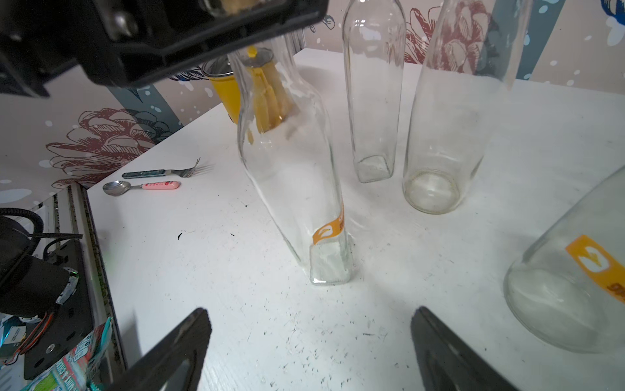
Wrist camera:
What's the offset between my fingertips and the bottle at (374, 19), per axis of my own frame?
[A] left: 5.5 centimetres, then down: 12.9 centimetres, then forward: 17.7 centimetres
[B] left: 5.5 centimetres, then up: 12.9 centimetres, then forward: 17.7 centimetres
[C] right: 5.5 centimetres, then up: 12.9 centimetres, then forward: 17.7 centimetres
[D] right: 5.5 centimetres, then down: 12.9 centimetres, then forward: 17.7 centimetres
[C]

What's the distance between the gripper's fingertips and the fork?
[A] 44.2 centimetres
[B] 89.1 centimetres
[A]

